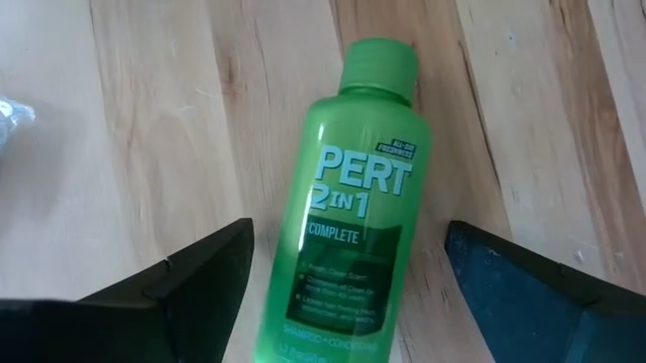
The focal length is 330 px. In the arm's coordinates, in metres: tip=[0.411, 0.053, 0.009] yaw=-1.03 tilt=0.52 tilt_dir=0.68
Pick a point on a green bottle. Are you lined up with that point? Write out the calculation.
Green bottle: at (357, 182)
Spot straight below the gripper: (355, 241)
Offset right in the image ≈ 0.001 m
Offset up in the image ≈ 0.015 m
Image right, in the arm's axes = (cos(yaw), sin(yaw)) = (cos(-1.03), sin(-1.03)) = (0.515, -0.857)
Image up, in the arm's axes = (-sin(yaw), cos(yaw)) = (0.857, 0.515)
Move = offset right * image right + offset up * image up = 0.001 * (0.515, -0.857) + 0.015 * (0.857, 0.515) = (0.013, 0.007) m
New position = tip + move = (0.411, 0.053) + (0.013, 0.007) = (0.424, 0.060) m
Distance to move = sqrt(0.013^2 + 0.007^2) = 0.015 m
Lined up (within 0.02 m)? 0.015 < 0.02, so yes
